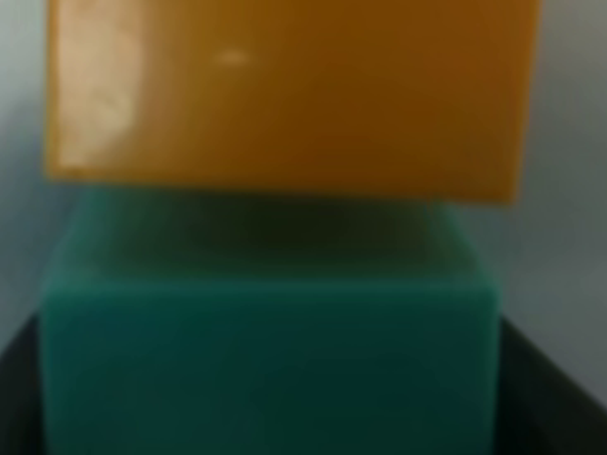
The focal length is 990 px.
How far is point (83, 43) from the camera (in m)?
0.08
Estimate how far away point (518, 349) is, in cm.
10.3
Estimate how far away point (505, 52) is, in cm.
8.2
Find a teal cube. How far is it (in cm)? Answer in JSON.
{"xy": [247, 346], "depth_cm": 9.2}
